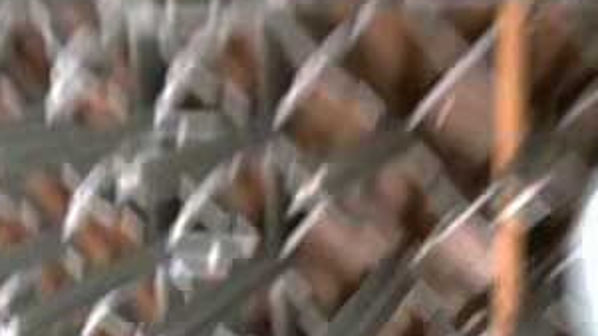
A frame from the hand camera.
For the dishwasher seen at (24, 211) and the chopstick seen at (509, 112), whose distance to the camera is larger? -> the dishwasher
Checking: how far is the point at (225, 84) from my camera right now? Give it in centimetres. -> about 26.3 cm
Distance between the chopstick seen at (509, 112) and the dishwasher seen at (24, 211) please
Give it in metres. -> about 0.226 m
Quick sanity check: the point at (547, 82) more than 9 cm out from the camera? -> yes
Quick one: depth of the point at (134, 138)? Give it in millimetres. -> about 287 mm
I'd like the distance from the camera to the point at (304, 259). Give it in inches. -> about 10.5 in
